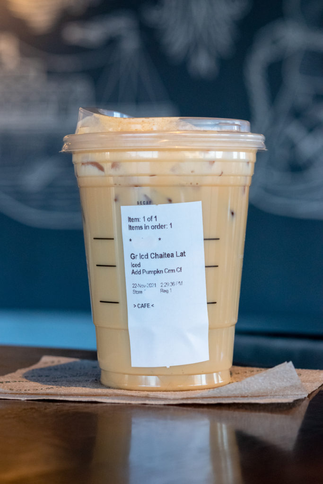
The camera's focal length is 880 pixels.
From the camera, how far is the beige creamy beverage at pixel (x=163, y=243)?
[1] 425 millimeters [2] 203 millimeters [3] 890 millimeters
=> [1] 425 millimeters
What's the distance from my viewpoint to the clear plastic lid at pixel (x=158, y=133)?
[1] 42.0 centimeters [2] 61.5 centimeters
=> [1] 42.0 centimeters
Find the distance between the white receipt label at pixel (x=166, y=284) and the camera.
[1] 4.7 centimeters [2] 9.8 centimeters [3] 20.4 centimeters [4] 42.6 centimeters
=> [4] 42.6 centimeters
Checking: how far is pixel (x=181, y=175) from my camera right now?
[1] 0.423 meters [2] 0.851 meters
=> [1] 0.423 meters
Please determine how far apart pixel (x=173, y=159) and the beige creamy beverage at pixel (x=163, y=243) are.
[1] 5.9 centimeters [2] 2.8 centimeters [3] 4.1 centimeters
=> [3] 4.1 centimeters
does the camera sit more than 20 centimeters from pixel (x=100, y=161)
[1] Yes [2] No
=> [1] Yes
